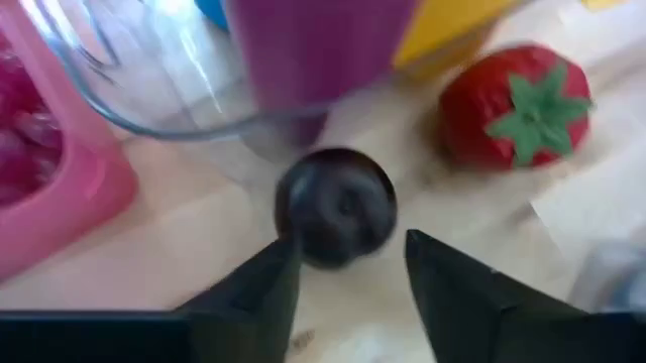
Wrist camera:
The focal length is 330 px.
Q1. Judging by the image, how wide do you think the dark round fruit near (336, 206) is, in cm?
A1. 5.3

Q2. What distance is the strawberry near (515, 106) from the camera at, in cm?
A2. 14.0

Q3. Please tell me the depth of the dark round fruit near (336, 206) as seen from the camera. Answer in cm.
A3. 13.3

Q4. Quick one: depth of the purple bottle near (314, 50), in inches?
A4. 4.0

